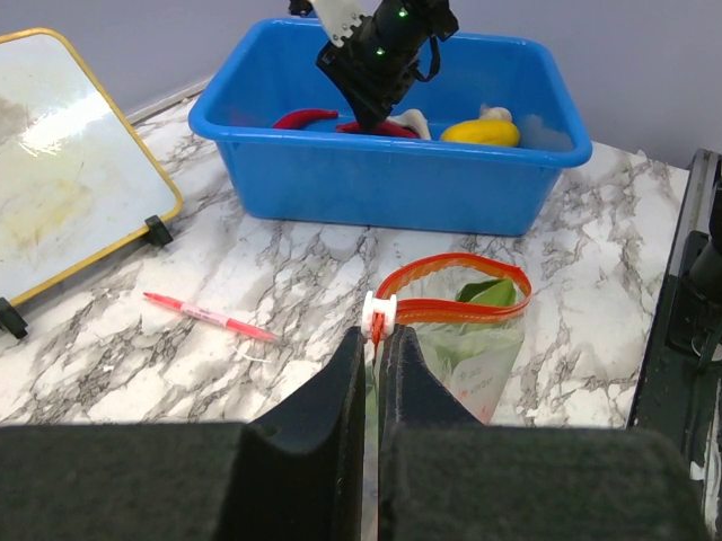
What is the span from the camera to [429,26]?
46.2 cm

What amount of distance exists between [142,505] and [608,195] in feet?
2.23

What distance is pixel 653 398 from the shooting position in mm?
400

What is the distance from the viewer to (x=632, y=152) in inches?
29.00

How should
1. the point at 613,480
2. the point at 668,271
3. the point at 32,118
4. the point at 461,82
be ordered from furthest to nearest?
1. the point at 461,82
2. the point at 668,271
3. the point at 32,118
4. the point at 613,480

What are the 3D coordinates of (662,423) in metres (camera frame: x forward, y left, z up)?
(0.383, -0.252, -0.128)

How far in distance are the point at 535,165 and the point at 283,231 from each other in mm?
276

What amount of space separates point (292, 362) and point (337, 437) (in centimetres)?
36.8

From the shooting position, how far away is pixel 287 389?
1.348 ft

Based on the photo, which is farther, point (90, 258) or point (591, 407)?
point (90, 258)

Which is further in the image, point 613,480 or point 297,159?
point 297,159

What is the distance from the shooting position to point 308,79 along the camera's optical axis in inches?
27.84

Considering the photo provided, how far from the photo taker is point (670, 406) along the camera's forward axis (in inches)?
15.52

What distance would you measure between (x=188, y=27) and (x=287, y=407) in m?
0.83

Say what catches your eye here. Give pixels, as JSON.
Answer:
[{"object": "zipper", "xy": [451, 263]}]

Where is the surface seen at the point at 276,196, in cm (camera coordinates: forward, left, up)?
(52.9, 8.8, 7.8)

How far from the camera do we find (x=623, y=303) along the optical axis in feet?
1.57

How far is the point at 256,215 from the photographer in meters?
0.56
